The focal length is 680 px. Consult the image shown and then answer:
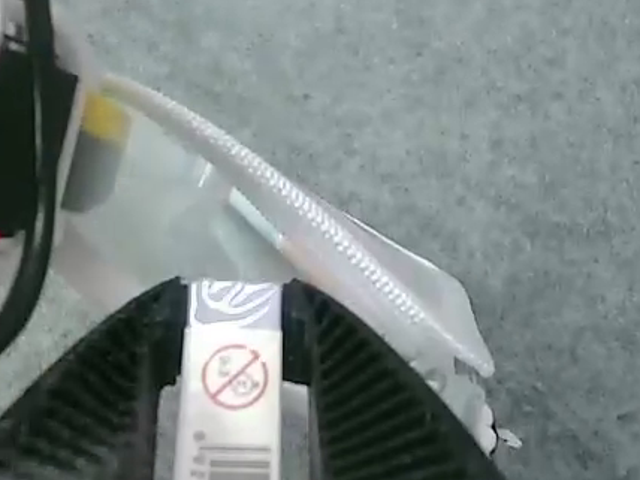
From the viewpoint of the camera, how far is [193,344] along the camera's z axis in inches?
4.85

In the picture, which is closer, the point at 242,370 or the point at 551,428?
the point at 242,370

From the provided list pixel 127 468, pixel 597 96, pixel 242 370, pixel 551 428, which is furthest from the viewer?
pixel 597 96

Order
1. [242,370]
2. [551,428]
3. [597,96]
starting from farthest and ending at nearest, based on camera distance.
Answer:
[597,96], [551,428], [242,370]

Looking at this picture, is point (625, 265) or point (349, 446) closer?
point (349, 446)

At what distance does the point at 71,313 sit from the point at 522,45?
0.28 m

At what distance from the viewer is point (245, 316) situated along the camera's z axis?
127 millimetres

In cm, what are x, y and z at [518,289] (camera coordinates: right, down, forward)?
(9.4, 2.3, 33.2)

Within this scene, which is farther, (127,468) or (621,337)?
(621,337)

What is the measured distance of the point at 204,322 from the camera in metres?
0.12

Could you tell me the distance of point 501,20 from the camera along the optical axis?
15.01 inches

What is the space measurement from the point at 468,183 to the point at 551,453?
0.13 m

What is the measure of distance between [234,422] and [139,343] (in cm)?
2.1

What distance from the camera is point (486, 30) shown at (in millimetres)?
379

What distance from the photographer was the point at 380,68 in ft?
1.22

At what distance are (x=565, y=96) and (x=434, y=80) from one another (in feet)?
0.22

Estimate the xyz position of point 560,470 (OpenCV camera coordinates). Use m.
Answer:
(0.103, 0.099, 0.306)

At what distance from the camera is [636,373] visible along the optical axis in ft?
1.05

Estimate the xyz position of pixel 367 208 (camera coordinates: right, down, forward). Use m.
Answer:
(0.024, -0.016, 0.346)

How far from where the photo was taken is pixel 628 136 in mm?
357

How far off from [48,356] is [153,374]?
0.770 ft

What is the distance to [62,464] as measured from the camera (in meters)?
0.09

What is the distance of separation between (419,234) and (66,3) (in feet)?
0.81
